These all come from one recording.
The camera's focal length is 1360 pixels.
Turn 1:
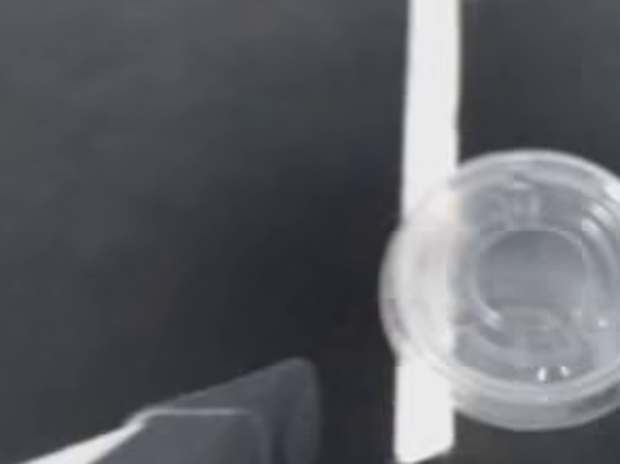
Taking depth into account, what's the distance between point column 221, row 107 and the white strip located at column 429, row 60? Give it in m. 0.039
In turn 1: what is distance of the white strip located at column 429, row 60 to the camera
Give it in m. 0.253
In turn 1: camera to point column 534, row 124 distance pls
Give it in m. 0.245
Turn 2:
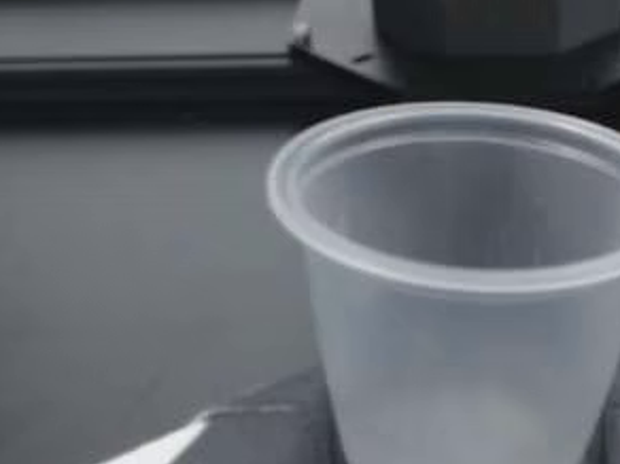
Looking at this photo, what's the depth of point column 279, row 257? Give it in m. 0.510
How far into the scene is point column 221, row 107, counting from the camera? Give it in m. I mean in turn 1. 0.252
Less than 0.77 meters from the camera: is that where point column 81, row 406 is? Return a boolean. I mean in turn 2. true
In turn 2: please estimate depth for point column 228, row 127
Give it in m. 0.609
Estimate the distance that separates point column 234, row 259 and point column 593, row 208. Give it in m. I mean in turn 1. 0.065
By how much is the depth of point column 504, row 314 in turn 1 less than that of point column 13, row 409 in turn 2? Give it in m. 0.242
